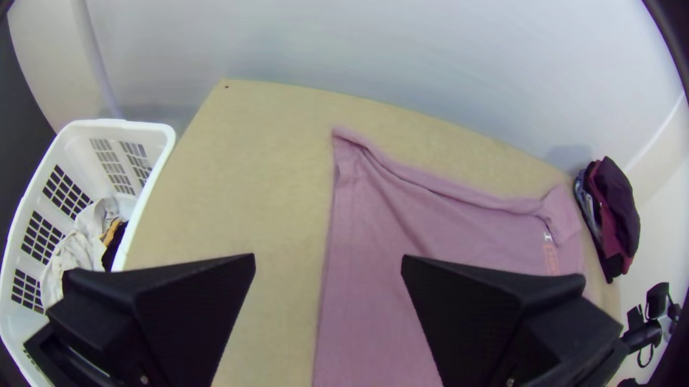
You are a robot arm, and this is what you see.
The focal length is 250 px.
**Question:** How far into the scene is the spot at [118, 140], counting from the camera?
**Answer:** The camera depth at the spot at [118, 140] is 35.9 centimetres.

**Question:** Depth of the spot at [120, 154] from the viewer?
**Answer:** Relative to the camera, the spot at [120, 154] sits at a depth of 39.2 centimetres.

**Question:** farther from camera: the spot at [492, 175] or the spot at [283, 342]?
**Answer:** Out of the spot at [492, 175] and the spot at [283, 342], the one further from the camera is the spot at [492, 175].

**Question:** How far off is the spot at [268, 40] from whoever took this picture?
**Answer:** Seen from the camera, the spot at [268, 40] lies at a depth of 38.3 centimetres.

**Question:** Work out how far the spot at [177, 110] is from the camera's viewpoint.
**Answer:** The range from the camera to the spot at [177, 110] is 53.7 centimetres.

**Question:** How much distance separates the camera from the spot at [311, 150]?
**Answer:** The distance from the camera to the spot at [311, 150] is 34.7 centimetres.

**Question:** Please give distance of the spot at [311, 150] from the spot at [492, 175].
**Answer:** The segment joining the spot at [311, 150] and the spot at [492, 175] has a length of 33.3 centimetres.

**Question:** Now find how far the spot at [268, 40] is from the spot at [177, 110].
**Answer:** The actual distance between the spot at [177, 110] and the spot at [268, 40] is close to 32.9 centimetres.

